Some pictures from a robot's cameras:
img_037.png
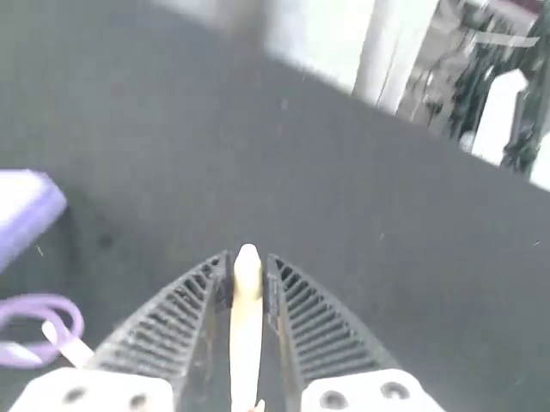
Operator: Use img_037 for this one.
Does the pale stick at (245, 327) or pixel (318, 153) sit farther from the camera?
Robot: pixel (318, 153)
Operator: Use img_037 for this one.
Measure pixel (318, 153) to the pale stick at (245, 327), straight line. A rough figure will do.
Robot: about 0.21 m
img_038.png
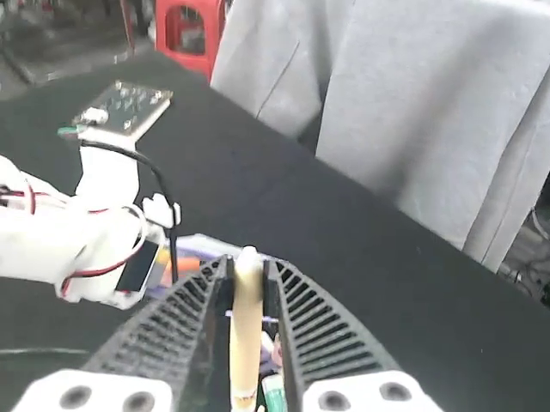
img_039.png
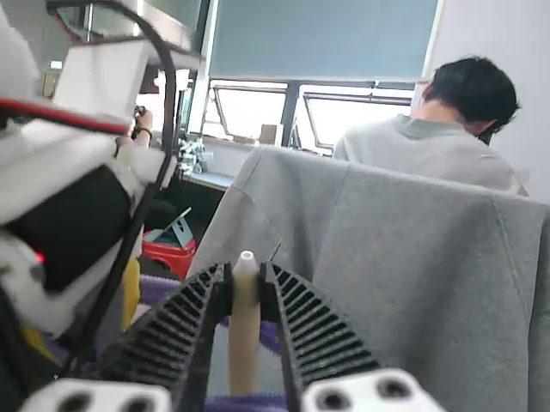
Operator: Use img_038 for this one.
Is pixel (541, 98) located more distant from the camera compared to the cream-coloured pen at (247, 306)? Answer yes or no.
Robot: yes
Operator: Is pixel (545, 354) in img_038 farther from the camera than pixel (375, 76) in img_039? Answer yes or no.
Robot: no
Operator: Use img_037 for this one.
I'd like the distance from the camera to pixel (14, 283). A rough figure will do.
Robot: about 0.27 m
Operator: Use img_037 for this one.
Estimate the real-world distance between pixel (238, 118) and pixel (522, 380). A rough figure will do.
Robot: about 0.29 m
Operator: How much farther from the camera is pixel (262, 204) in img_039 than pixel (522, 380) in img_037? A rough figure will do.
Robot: 0.27 m
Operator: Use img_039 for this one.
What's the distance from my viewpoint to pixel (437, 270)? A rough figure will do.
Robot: about 0.46 m
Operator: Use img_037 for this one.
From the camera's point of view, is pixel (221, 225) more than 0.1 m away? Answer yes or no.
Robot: yes
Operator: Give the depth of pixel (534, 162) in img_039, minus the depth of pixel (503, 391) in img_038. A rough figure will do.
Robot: 1.22 m
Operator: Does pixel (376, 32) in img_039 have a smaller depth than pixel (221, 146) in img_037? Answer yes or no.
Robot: no
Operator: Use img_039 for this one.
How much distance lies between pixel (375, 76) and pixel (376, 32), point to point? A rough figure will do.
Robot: about 0.24 m
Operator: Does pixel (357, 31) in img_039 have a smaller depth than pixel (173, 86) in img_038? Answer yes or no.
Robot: no
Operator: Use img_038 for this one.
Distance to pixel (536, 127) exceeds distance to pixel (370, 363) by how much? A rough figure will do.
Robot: about 0.40 m
